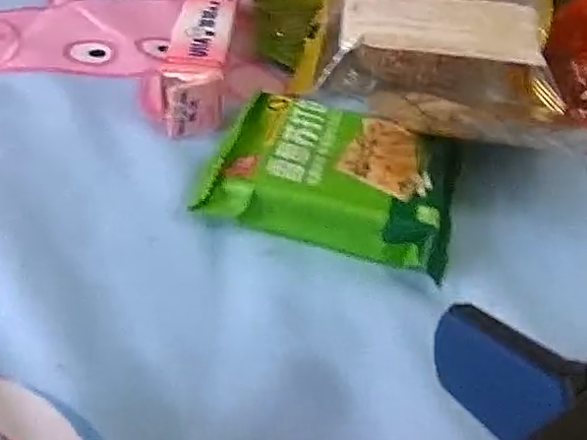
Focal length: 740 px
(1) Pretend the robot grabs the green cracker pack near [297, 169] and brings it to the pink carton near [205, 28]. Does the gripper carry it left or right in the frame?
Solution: Left
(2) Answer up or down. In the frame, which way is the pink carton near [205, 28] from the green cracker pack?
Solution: Up
